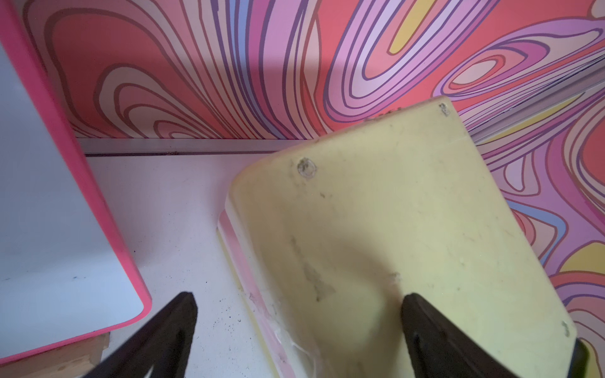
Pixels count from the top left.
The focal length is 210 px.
Query: What's the camera depth reading for point column 508, row 235 (cm)? Just the number.
Result: 14.6
Query: What's the camera depth reading for point column 98, row 140 (cm)? Just the number.
Result: 28.2
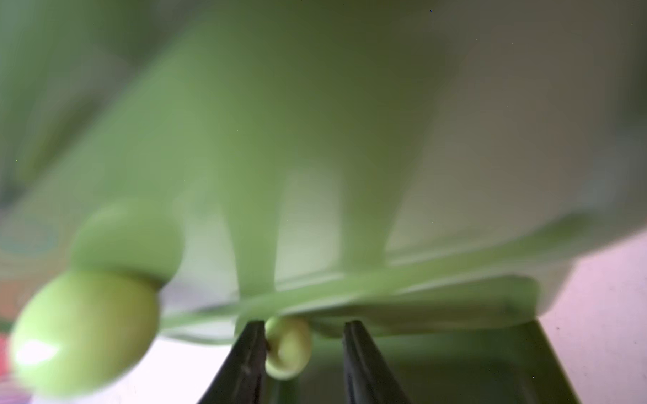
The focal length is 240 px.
Query: What's the camera depth reading for point column 580, row 293 (cm)? Just the number.
Result: 15.5
Query: What's the camera depth reading for point column 379, row 399 (cm)? Just the number.
Result: 6.3
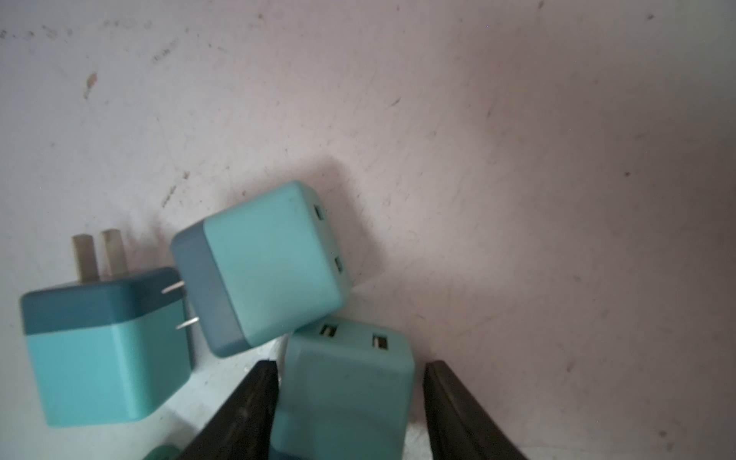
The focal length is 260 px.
Query: What's the camera depth reading for point column 138, row 395 (cm)? Just the number.
Result: 8.5
Query: What's the camera depth reading for point column 319, row 125 (cm)? Just the number.
Result: 9.7
